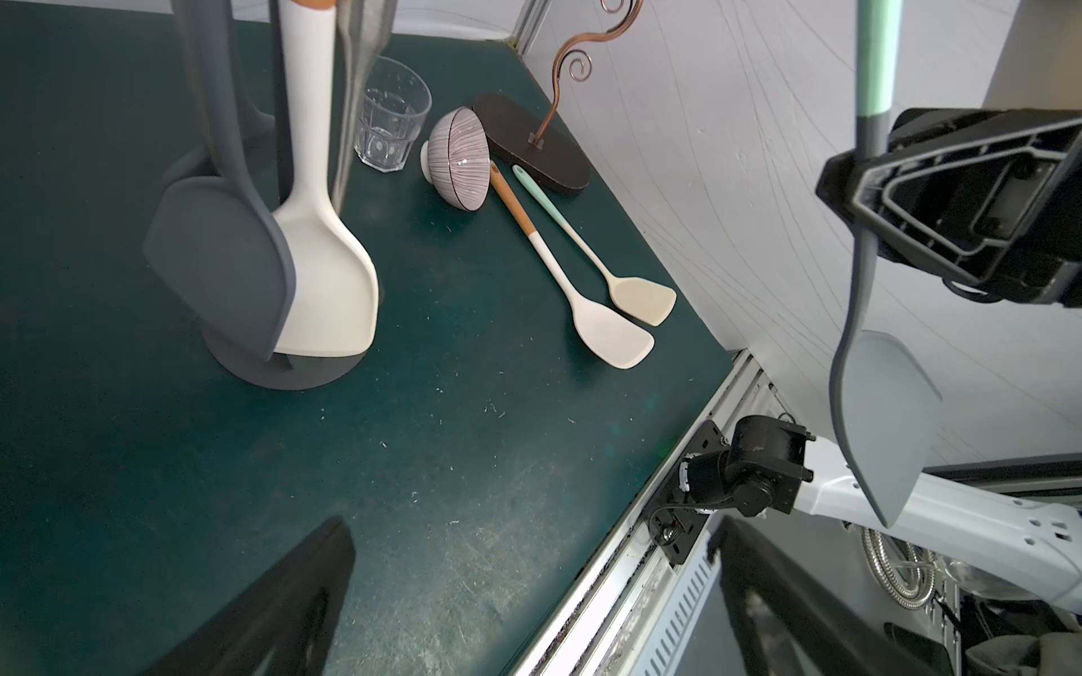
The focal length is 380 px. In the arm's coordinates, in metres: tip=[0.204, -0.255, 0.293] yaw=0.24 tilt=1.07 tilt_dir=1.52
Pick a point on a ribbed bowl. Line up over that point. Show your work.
Ribbed bowl: pixel (457, 157)
Spot straight below the gripper: (373, 556)
Offset right in the picture ≈ 0.006 m
Offset up in the picture ≈ 0.382 m
Picture right, in the arm's axes = (cos(yaw), sin(yaw)) = (cos(0.24), sin(0.24)) = (0.971, 0.238)
Picture up, in the arm's axes = (-sin(yaw), cos(yaw)) = (-0.238, 0.971)
Move = offset right · picture right + offset up · picture up = 0.006 · (0.971, 0.238) + 0.382 · (-0.238, 0.971) = (-0.085, 0.372) m
Goal = tip + move = (0.204, -0.255) + (-0.085, 0.372) = (0.119, 0.117) m
Length of the move = √((-0.085)² + 0.372²) = 0.382 m
Lined up before the move (within 0.02 m)? 0.382 ≥ 0.02, so no
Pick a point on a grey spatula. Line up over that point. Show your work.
Grey spatula: pixel (222, 263)
Spot straight below the gripper: (373, 556)
Offset right in the picture ≈ -0.128 m
Offset up in the picture ≈ 0.133 m
Picture right, in the arm's axes = (cos(yaw), sin(yaw)) = (cos(0.24), sin(0.24)) = (0.971, 0.238)
Picture up, in the arm's axes = (-sin(yaw), cos(yaw)) = (-0.238, 0.971)
Move = offset right · picture right + offset up · picture up = -0.128 · (0.971, 0.238) + 0.133 · (-0.238, 0.971) = (-0.156, 0.099) m
Goal = tip + move = (0.204, -0.255) + (-0.156, 0.099) = (0.048, -0.156) m
Length of the move = √((-0.156)² + 0.099²) = 0.185 m
Lined up before the move (within 0.02 m)? 0.185 ≥ 0.02, so no
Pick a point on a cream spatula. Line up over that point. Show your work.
Cream spatula: pixel (328, 280)
Spot straight below the gripper: (373, 556)
Offset right in the picture ≈ -0.075 m
Offset up in the picture ≈ 0.139 m
Picture right, in the arm's axes = (cos(yaw), sin(yaw)) = (cos(0.24), sin(0.24)) = (0.971, 0.238)
Picture up, in the arm's axes = (-sin(yaw), cos(yaw)) = (-0.238, 0.971)
Move = offset right · picture right + offset up · picture up = -0.075 · (0.971, 0.238) + 0.139 · (-0.238, 0.971) = (-0.106, 0.117) m
Goal = tip + move = (0.204, -0.255) + (-0.106, 0.117) = (0.098, -0.138) m
Length of the move = √((-0.106)² + 0.117²) = 0.158 m
Lined up before the move (within 0.02 m)? 0.158 ≥ 0.02, so no
